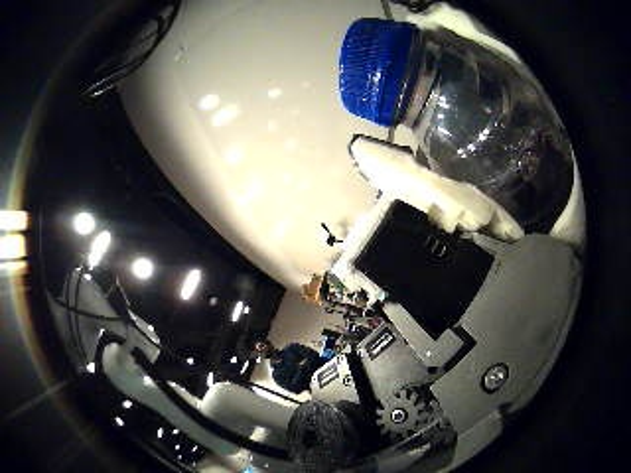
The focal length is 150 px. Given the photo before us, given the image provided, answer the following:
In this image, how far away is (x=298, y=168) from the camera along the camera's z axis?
96.8 cm

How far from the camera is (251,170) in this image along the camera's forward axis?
3.647 ft

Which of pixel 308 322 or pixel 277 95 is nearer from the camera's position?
pixel 277 95

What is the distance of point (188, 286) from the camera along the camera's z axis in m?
2.16

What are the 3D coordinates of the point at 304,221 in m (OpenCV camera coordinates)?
(-0.050, -0.105, 1.456)

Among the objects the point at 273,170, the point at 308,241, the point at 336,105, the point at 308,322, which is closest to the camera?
the point at 336,105

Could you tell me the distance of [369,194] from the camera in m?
0.94

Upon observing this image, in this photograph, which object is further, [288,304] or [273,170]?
[288,304]

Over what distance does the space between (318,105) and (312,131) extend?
147 mm

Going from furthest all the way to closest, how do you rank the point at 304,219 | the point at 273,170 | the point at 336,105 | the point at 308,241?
the point at 308,241, the point at 304,219, the point at 273,170, the point at 336,105

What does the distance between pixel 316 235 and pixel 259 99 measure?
1257 mm

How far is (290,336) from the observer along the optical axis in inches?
188.71

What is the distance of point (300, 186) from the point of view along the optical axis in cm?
109.7

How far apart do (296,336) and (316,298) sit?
3484 mm

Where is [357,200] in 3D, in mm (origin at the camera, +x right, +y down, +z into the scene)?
(332, -227, 1022)

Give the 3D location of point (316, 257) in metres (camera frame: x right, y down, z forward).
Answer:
(0.086, 0.323, 1.998)

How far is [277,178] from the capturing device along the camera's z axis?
110.1 centimetres

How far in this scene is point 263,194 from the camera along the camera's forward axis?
1.30m

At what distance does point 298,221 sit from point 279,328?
524.7 cm

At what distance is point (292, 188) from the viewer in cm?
113.7

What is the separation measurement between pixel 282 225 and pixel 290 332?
192.79 inches

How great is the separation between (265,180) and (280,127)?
1.598 feet
